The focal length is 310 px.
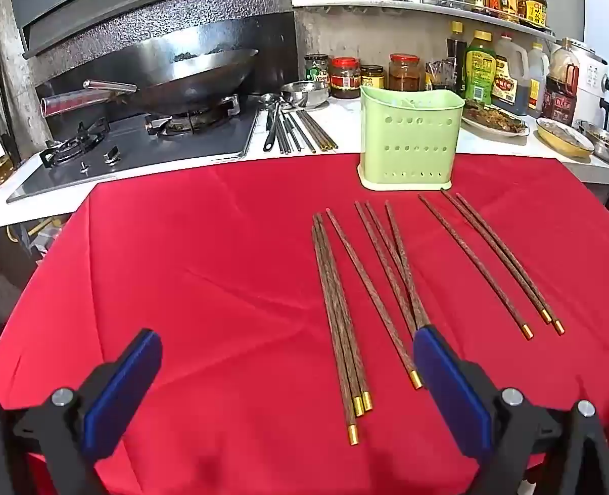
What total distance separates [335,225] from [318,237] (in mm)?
30

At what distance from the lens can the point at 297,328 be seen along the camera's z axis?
0.277 meters

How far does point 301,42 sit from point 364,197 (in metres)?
0.609

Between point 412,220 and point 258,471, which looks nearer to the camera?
point 258,471

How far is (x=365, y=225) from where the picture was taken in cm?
37.5

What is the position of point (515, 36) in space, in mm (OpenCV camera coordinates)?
(675, -653, 636)

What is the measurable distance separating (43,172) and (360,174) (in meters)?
0.842

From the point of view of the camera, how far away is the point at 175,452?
0.190 metres

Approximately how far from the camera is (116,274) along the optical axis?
0.337 metres

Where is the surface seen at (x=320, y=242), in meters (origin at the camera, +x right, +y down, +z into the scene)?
(0.018, -0.006, 0.354)

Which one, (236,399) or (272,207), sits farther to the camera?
(272,207)

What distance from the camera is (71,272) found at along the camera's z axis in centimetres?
33.9

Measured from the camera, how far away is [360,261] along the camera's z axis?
33.4cm

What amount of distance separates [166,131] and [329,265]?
56.7 centimetres

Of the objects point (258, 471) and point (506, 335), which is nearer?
point (258, 471)

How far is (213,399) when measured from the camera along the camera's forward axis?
227mm

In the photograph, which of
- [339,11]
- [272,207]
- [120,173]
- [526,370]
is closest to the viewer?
[526,370]

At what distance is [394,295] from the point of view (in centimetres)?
29.7

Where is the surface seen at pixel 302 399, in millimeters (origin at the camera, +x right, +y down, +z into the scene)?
(0, 120, 227)

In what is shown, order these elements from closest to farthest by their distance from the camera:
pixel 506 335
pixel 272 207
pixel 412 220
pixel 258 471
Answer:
pixel 258 471, pixel 506 335, pixel 412 220, pixel 272 207

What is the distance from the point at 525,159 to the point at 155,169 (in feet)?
2.429

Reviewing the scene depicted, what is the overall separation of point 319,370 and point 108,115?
1038 millimetres

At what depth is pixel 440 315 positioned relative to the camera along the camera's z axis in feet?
0.902
